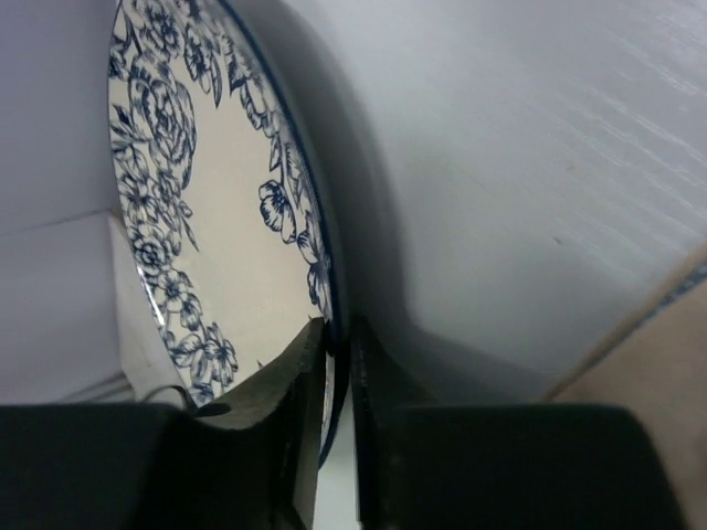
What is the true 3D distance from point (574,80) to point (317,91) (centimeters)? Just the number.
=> 7.3
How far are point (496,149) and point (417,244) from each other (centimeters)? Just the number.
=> 3.2
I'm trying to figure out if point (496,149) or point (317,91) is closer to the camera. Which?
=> point (496,149)
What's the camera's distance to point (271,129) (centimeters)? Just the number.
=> 14.3
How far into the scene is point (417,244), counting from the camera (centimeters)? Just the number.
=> 11.1
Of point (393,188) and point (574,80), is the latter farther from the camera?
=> no
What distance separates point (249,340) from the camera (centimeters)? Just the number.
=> 21.2
